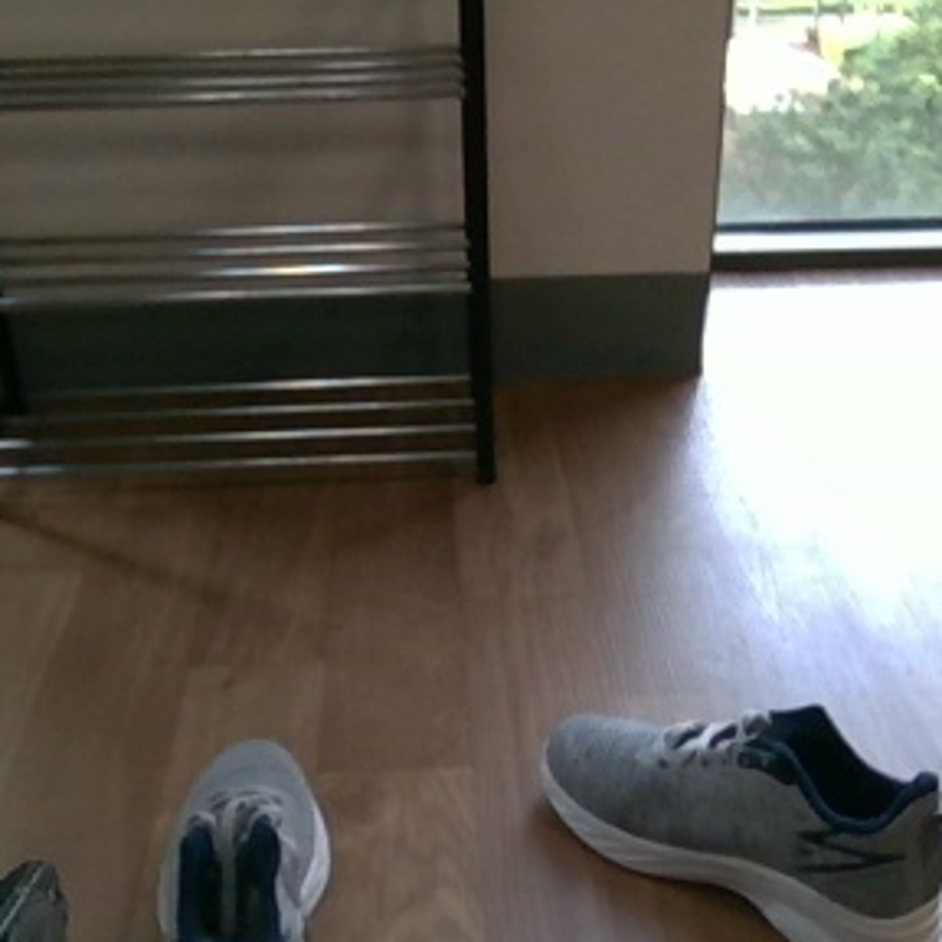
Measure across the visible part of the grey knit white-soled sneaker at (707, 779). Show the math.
Real span: about 24.3 cm
Endpoints: (579, 716), (940, 894)
Apparent span = sqrt((940 - 579)^2 + (894 - 716)^2) = 402 px
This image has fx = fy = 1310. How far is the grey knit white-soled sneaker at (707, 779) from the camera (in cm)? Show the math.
Distance from the camera = focal length * real span / apparent span = 1310 * 24.3 / 402 = 79.2 cm
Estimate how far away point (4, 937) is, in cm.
8.7
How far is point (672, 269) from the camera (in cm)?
135.1
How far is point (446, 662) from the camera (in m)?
0.997
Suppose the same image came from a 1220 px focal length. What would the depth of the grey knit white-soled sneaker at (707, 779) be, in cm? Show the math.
Distance from the camera = focal length * real span / apparent span = 1220 * 24.3 / 402 = 73.7 cm
